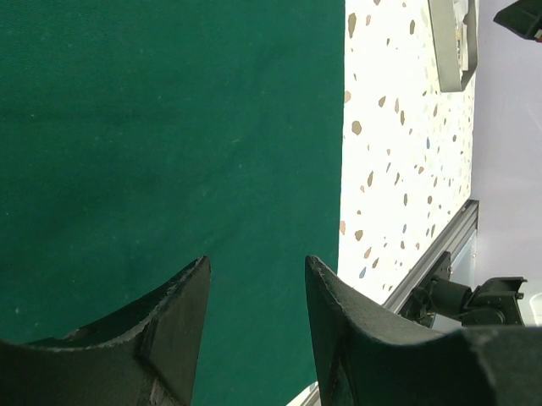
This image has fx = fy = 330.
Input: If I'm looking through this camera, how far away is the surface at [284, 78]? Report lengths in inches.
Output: About 10.5 inches.
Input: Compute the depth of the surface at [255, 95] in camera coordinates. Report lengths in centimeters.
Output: I'd say 24.8 centimeters.
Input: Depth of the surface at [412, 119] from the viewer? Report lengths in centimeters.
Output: Approximately 45.7 centimeters.
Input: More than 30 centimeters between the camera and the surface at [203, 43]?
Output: Nope.
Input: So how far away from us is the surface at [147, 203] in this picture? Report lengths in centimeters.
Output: Somewhere near 20.2 centimeters.
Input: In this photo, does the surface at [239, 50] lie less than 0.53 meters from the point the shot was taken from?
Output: Yep.
